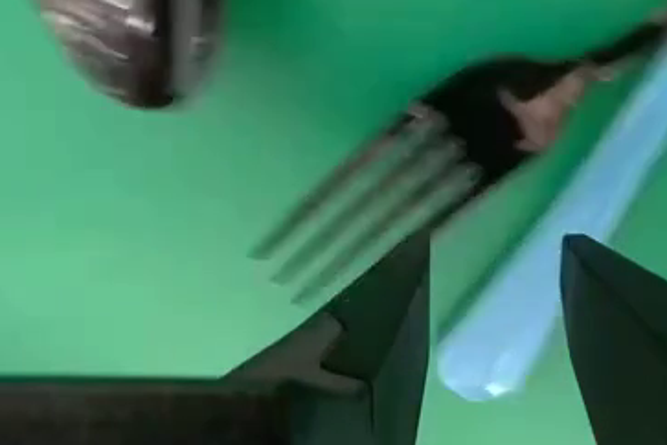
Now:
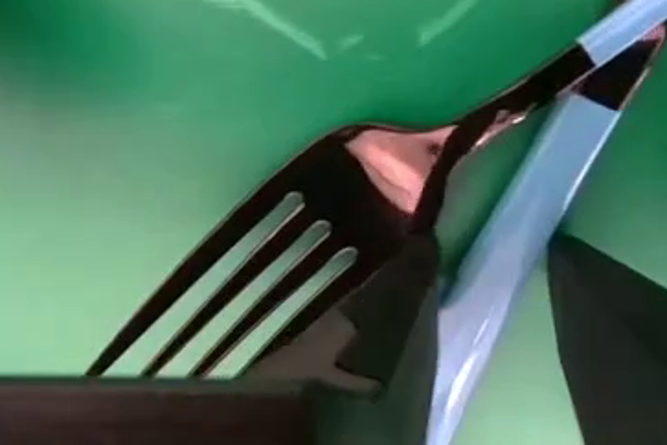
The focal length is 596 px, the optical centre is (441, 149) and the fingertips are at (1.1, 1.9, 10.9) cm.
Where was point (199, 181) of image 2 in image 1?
[369, 89]
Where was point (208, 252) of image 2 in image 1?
[361, 156]
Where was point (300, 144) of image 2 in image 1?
[453, 65]
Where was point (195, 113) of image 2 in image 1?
[379, 30]
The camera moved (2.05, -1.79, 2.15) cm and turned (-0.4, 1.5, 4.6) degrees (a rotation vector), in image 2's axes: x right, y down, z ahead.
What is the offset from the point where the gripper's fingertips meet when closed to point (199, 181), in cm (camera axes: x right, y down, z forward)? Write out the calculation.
Match in image 1: (369, 89)
Lens distortion: small
Without the rotation = (369, 89) rotated by (0.4, -1.5, -4.6) degrees = (348, 91)
Parallax in x = 348 - 199 = 149 px
Pixels from centre = 348 - 441 = -93 px
Depth = (focal length * move right - pixels from centre * move ahead) / parallax = (596 * 2.05 - (-93) * 2.15) / 149 = (1221.8 - (-199.95)) / 149 = 1421.75 / 149 = 9.5 cm
Right of the camera = (x - centre x) * depth / focal length = (199 - 441) * 9.5 / 596 = -3.9 cm
Down from the camera = (y - centre y) * depth / focal length = (181 - 149) * 9.5 / 596 = 0.5 cm
From the fingertips = (right, down, depth) - fingertips = (-3.9, 0.5, 9.5) - (1.1, 1.9, 10.9) = (-5.0, -1.4, -1.4) cm
Between the fingers? maybe
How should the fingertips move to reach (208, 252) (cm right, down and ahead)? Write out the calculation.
Match in image 1: (361, 156)
Lens distortion: small
Without the rotation = (361, 156) rotated by (0.4, -1.5, -4.6) degrees = (346, 159)
Parallax in x = 346 - 208 = 138 px
Pixels from centre = 346 - 441 = -95 px
Depth = (focal length * move right - pixels from centre * move ahead) / parallax = (596 * 2.05 - (-95) * 2.15) / 138 = (1221.8 - (-204.25)) / 138 = 1426.05 / 138 = 10.3 cm
Right of the camera = (x - centre x) * depth / focal length = (208 - 441) * 10.3 / 596 = -4.0 cm
Down from the camera = (y - centre y) * depth / focal length = (252 - 149) * 10.3 / 596 = 1.8 cm
From the fingertips = (right, down, depth) - fingertips = (-4.0, 1.8, 10.3) - (1.1, 1.9, 10.9) = (-5.1, -0.1, -0.6) cm
Between the fingers? no
